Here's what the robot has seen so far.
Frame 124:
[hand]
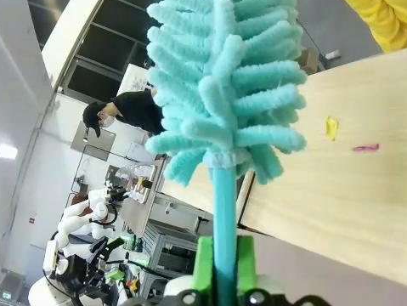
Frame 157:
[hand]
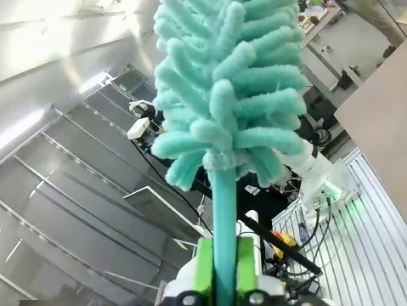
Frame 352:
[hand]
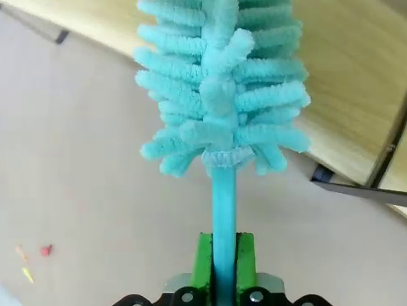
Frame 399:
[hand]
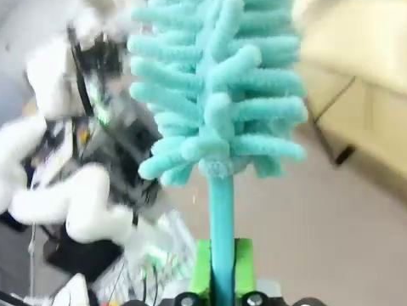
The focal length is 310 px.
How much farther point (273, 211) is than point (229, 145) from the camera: 631 mm.
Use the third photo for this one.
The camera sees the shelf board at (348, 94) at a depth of 195 mm.
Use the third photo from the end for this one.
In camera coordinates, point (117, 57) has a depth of 5074 mm.
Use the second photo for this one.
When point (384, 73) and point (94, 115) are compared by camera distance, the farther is point (94, 115).
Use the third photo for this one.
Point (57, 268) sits 389 mm from the camera.
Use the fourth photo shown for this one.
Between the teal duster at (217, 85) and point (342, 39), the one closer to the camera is the teal duster at (217, 85).
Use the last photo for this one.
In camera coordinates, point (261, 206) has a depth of 772 mm.
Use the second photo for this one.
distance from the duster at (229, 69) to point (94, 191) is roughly 3876 mm
